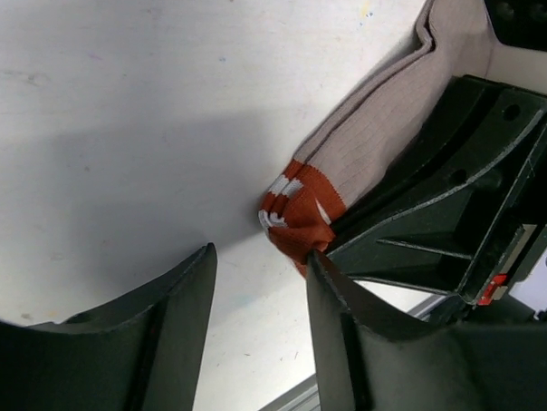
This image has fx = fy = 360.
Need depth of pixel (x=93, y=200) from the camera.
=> Roughly 11.0 centimeters.
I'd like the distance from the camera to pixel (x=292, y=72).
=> 13.2 centimeters or so.
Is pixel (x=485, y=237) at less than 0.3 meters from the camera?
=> Yes.
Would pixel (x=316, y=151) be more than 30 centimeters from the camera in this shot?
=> No.
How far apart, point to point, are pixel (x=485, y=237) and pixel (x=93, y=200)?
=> Straight line: 16.9 centimeters.
